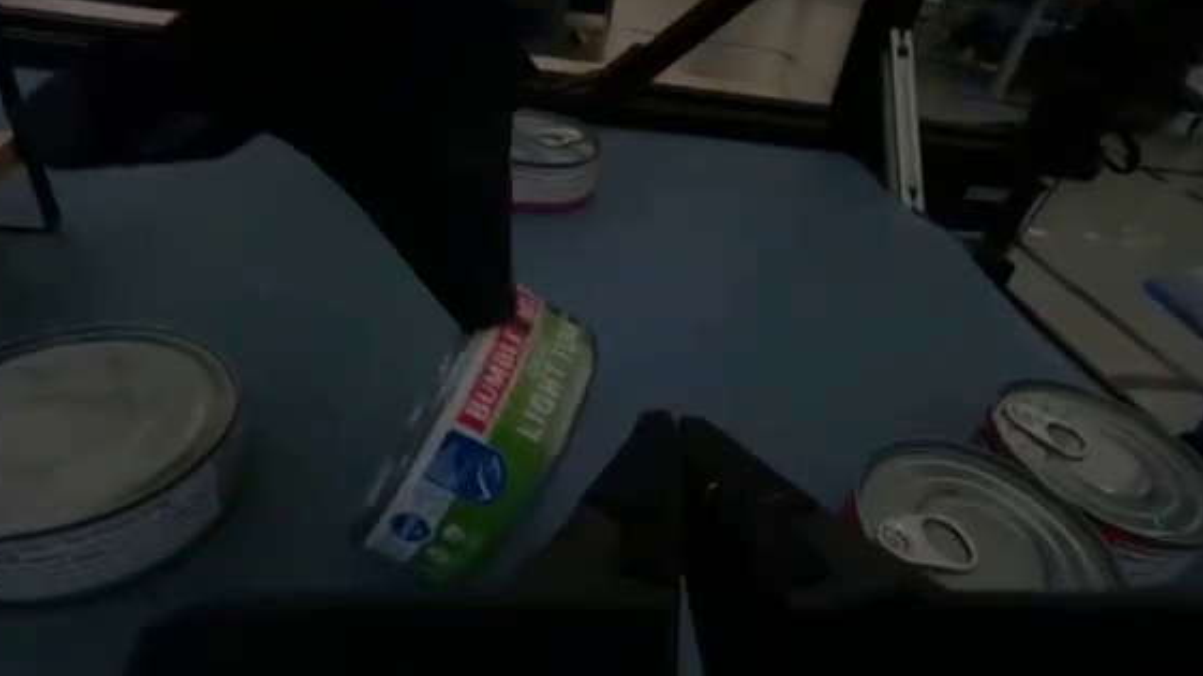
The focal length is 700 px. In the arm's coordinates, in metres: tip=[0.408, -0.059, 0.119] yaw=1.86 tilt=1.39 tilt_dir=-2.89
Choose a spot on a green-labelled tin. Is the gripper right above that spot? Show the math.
Green-labelled tin: at (487, 445)
Going straight down, the gripper lands: below the image
Error right in the image ≈ -0.036 m
Error up in the image ≈ 0.044 m
Image right, in the arm's axes = (cos(yaw), sin(yaw)) = (cos(1.86), sin(1.86)) = (-0.285, 0.958)
Image up, in the arm's axes = (-sin(yaw), cos(yaw)) = (-0.958, -0.285)
Move = error right × image right + error up × image up = -0.036 × (-0.285, 0.958) + 0.044 × (-0.958, -0.285) = (-0.032, -0.047) m
Goal = tip + move = (0.408, -0.059) + (-0.032, -0.047) = (0.376, -0.106) m
Distance to move = √((-0.032)² + (-0.047)²) = 0.057 m
Lined up (within 0.02 m)? 0.057 ≥ 0.02, so no
